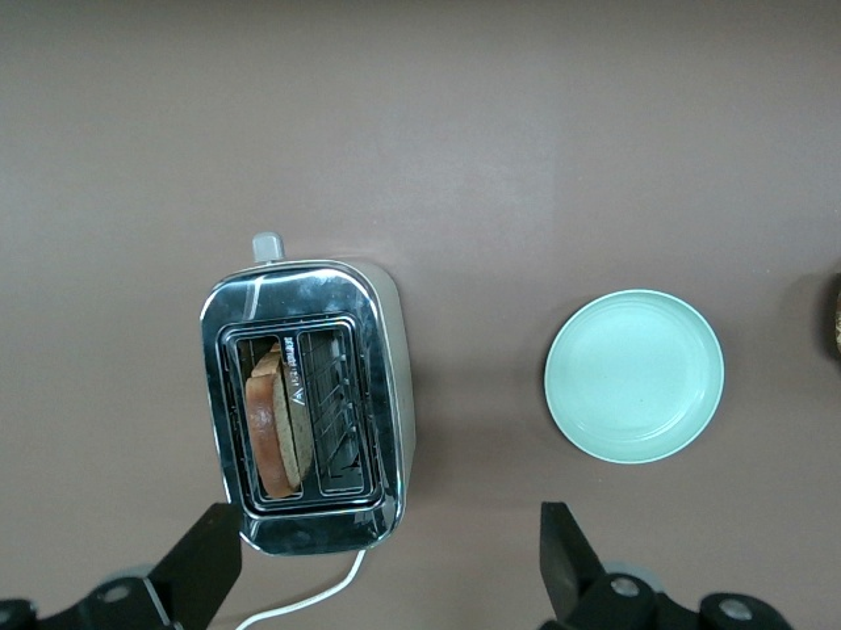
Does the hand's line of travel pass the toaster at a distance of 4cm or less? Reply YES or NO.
NO

